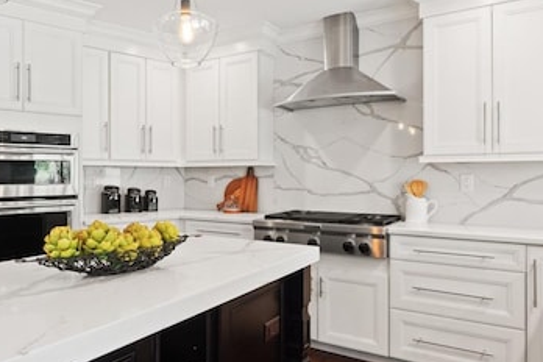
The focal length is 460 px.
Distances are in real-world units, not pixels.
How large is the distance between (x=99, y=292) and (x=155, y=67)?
329 cm

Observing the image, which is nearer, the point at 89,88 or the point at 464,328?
the point at 464,328

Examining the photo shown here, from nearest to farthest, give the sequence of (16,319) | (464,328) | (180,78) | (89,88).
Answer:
(16,319), (464,328), (89,88), (180,78)

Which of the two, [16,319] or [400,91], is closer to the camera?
[16,319]

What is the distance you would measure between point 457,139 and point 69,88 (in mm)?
2739

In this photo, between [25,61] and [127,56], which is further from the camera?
[127,56]

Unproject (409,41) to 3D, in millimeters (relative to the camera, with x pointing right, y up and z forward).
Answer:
(1018, 1059, 3676)

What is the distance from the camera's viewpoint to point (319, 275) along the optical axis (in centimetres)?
343

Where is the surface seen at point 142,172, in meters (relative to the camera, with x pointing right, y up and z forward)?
(-1.28, 0.09, 4.44)

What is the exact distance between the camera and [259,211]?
434 cm

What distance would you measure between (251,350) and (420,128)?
8.04 feet

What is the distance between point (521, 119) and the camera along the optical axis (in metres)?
3.04

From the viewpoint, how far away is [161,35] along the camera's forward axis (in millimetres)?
1989

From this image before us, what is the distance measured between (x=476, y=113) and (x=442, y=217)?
82 cm

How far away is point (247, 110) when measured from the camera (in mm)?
4055

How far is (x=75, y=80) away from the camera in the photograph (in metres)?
3.32

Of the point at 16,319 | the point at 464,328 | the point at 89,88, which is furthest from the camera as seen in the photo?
the point at 89,88

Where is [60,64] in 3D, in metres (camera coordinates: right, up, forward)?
(-1.56, 0.86, 3.22)

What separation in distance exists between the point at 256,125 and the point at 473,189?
1711 mm

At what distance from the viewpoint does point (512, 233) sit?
2.97 m

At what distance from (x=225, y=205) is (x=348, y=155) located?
122 centimetres

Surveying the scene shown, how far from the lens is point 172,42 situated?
1992 millimetres

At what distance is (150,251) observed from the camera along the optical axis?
4.95 feet
